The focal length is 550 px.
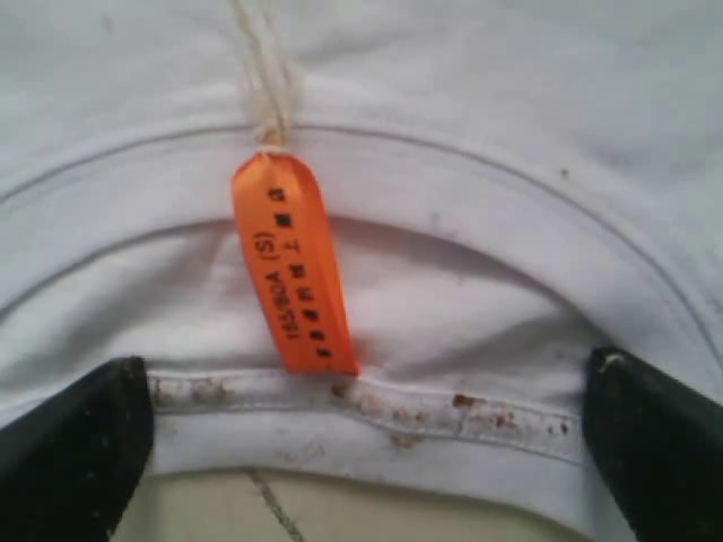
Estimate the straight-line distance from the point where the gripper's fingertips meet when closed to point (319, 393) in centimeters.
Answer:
1.1

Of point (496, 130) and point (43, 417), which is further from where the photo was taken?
point (496, 130)

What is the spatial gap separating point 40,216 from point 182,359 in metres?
0.041

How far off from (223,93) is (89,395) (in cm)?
6.1

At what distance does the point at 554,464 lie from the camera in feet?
0.419

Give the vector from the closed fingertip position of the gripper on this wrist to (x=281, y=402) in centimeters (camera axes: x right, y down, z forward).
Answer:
(-1.9, 0.3, 0.4)

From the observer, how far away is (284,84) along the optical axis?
0.110 meters

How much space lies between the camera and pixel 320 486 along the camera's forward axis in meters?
0.129

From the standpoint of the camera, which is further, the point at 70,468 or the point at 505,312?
the point at 505,312

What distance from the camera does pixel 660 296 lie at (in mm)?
119

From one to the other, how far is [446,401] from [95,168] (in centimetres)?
8.9

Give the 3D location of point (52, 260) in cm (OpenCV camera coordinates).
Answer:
(-6.4, 0.3, 11.7)

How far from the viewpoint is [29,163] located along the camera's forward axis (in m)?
0.112

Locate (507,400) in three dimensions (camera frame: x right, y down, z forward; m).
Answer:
(0.033, 0.034, 0.124)

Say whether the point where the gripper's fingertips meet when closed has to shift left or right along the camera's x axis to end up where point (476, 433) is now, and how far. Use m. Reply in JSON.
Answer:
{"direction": "right", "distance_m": 0.025}

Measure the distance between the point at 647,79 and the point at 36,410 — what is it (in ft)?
0.416

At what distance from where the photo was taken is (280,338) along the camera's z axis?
0.109 meters

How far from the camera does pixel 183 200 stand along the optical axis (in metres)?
0.114

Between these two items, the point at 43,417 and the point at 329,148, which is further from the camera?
the point at 329,148

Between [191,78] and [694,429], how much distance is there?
106 mm

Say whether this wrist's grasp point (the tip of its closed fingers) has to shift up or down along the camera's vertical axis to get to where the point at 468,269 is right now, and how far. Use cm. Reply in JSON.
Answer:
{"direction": "up", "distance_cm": 2.7}

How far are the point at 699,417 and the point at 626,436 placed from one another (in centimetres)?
1.9

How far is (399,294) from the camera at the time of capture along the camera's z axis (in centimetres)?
11.9

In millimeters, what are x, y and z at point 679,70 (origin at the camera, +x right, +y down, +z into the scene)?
(63, -34, 110)

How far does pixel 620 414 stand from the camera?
0.105 meters
